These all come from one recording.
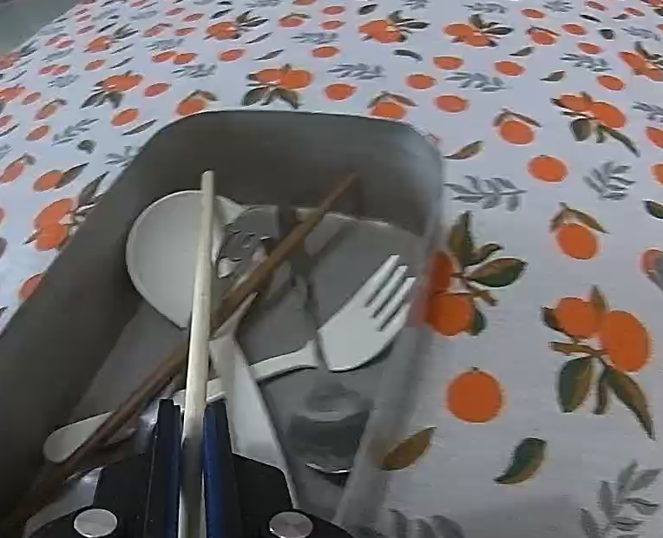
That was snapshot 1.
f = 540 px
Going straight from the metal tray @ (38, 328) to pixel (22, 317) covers 9 mm.
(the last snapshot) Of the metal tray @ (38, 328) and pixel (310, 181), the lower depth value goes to the metal tray @ (38, 328).
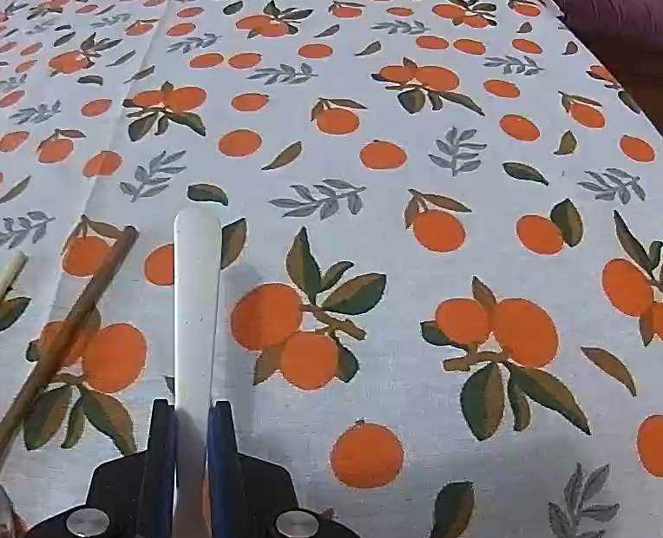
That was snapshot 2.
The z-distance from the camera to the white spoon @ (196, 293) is 151 mm.
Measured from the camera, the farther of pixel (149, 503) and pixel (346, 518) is pixel (346, 518).
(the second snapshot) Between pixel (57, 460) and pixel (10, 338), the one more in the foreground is pixel (57, 460).
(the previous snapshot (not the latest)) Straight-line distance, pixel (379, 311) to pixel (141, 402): 90 mm.
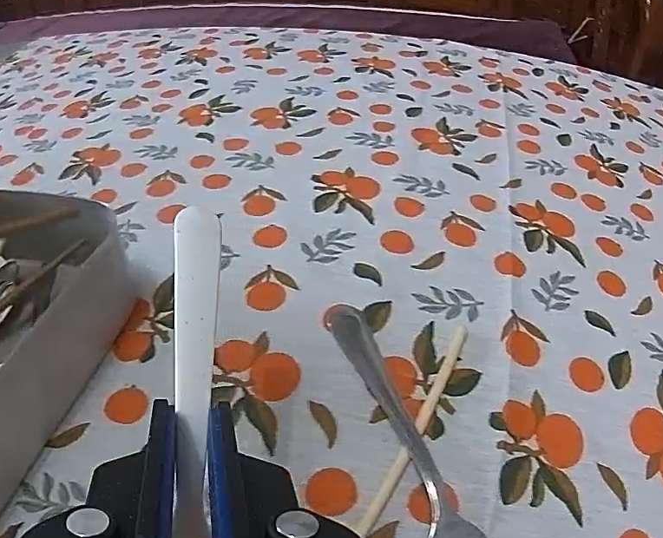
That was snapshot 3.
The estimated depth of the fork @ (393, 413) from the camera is 226 mm.
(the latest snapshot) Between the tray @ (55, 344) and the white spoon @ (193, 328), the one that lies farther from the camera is the tray.
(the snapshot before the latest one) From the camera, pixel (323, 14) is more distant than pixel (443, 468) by 199 mm.
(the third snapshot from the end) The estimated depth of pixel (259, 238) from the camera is 215 mm.
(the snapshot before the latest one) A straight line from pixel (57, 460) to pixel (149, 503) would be 85 mm long.
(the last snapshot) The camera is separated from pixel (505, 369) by 247 mm.
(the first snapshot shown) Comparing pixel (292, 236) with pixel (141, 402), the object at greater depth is pixel (292, 236).
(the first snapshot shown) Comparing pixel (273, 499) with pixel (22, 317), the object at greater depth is pixel (22, 317).
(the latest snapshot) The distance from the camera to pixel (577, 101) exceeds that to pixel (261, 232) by 177 mm.
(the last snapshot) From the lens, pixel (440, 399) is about 235 mm away.
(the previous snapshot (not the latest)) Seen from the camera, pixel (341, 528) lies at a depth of 79 mm.
